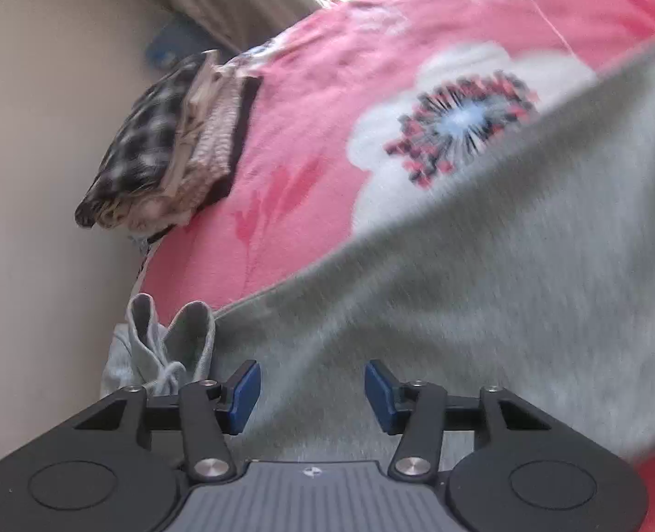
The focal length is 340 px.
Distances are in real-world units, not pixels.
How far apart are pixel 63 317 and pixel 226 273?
0.979 meters

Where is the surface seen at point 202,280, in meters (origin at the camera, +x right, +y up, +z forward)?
(-0.142, -0.016, 0.377)

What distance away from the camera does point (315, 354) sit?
0.720ft

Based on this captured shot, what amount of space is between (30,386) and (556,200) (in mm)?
1317

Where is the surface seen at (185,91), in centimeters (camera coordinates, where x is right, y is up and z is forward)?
(-19.9, 25.3, 42.1)

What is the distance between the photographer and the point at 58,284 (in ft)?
3.000

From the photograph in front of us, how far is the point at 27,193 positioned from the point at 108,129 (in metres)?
0.432

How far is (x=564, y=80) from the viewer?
0.670ft

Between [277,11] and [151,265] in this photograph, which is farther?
[277,11]

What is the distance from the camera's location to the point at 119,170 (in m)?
0.397

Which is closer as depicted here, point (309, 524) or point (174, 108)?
point (309, 524)

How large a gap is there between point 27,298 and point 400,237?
1197 mm

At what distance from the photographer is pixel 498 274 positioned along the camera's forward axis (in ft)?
0.568

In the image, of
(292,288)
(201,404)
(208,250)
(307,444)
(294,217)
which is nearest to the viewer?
(201,404)

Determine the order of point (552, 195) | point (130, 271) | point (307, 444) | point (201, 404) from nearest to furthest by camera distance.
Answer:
1. point (201, 404)
2. point (552, 195)
3. point (307, 444)
4. point (130, 271)

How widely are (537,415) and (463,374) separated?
0.100 metres

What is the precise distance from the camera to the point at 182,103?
417 millimetres

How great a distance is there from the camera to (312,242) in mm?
293

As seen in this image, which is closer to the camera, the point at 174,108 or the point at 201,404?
the point at 201,404

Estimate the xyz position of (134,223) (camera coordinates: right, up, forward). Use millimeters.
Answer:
(-317, 75, 506)

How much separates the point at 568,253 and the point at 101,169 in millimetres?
575

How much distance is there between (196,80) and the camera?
0.440 m

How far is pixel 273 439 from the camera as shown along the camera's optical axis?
217 mm
